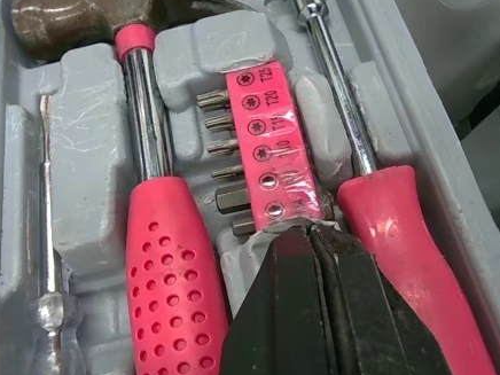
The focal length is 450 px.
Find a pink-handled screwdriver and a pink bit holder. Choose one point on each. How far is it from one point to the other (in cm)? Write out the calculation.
Pink-handled screwdriver: at (406, 231), depth ≈ 9.9 cm
Pink bit holder: at (267, 145), depth ≈ 11.1 cm
Gap across the image ≈ 3.7 cm
Depth gap = 11.1 − 9.9 = 1.2 cm
Total distance = √(gap across the image² + depth gap²) = √(3.7² + 1.2²) = 3.9 cm
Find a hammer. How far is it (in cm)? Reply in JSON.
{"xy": [149, 149], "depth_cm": 12.2}
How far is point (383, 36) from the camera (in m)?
0.124
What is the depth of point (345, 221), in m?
0.108
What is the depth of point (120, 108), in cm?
12.9
